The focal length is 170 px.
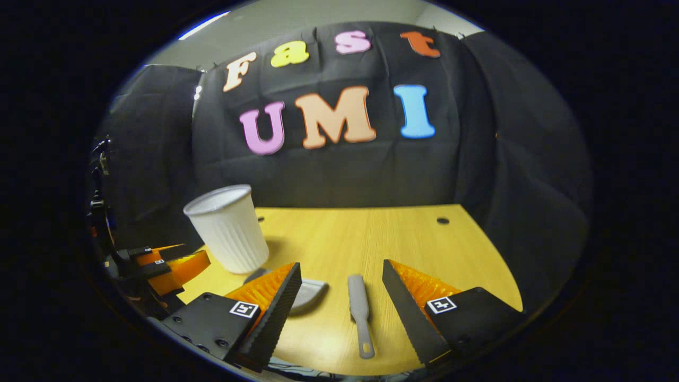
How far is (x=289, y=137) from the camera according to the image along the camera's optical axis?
2.173 ft

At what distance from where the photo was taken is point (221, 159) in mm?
778

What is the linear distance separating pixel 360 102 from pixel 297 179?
45.8 cm

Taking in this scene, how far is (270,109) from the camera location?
60.3 centimetres

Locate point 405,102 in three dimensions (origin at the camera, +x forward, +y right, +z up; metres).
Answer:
(0.509, 0.263, 0.454)

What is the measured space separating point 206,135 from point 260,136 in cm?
42.1

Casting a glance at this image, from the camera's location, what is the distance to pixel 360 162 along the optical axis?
670 mm

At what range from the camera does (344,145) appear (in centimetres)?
64.4

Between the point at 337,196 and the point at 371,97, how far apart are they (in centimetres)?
49.4

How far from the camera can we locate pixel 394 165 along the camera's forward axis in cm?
64.7

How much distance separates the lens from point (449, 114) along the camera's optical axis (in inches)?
19.25

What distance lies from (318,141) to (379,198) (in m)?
0.37

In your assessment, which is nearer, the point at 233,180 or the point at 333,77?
the point at 333,77

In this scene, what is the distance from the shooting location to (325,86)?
52.5 cm

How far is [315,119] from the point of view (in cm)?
60.4

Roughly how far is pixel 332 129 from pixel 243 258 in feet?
1.93

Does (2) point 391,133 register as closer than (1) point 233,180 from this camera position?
Yes

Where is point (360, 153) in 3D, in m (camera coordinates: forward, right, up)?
(0.650, 0.098, 0.242)

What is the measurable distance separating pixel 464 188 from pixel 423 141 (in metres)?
0.31

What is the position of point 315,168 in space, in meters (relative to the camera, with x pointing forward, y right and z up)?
(0.716, -0.082, 0.186)
